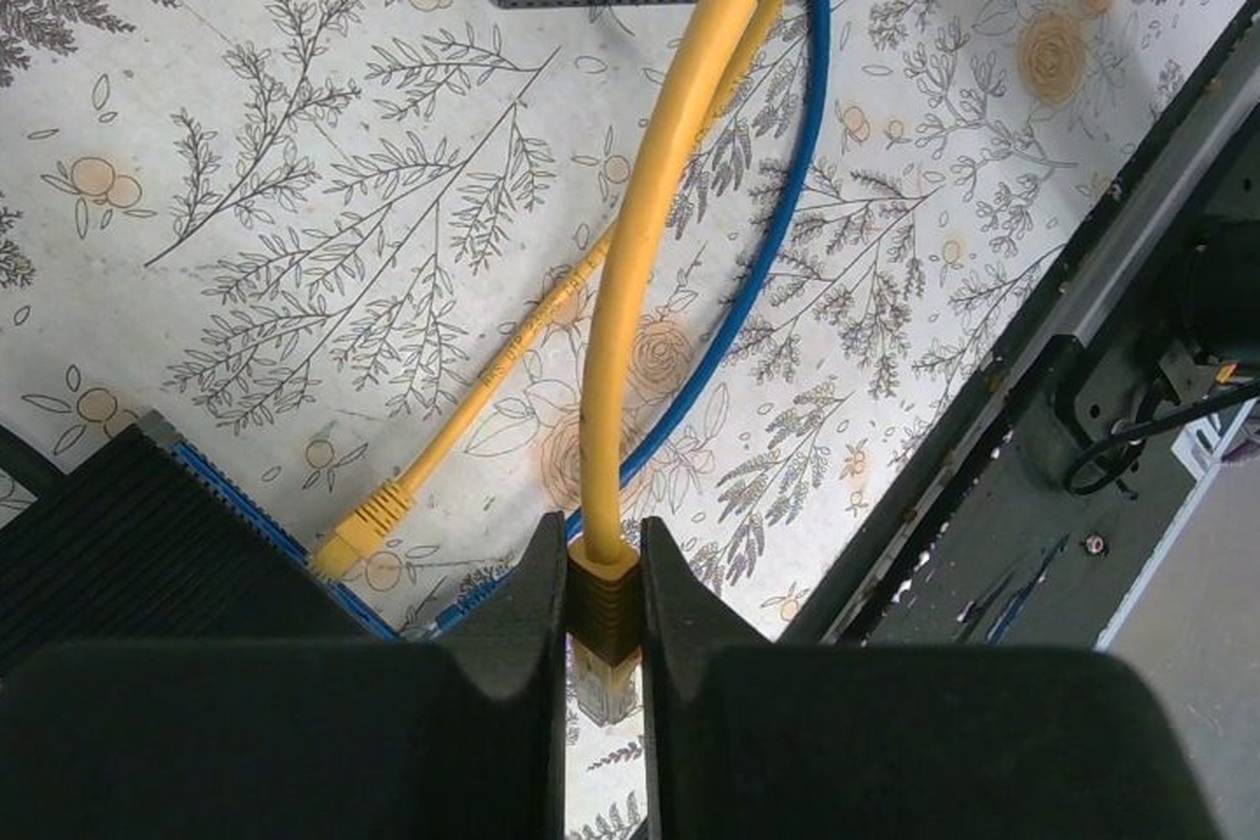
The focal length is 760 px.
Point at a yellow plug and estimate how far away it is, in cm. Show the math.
Location: (361, 534)
Opposite edges: (321, 575), (406, 490)
Apparent size = √((406 − 321)² + (575 − 490)²) = 120 px
Actual size ≈ 3.5 cm
Distance from the camera = focal length × actual size / apparent size = 760 × 3.5 / 120 = 22.2 cm
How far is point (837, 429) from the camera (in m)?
0.296
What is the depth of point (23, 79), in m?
0.190
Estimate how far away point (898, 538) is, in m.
0.320
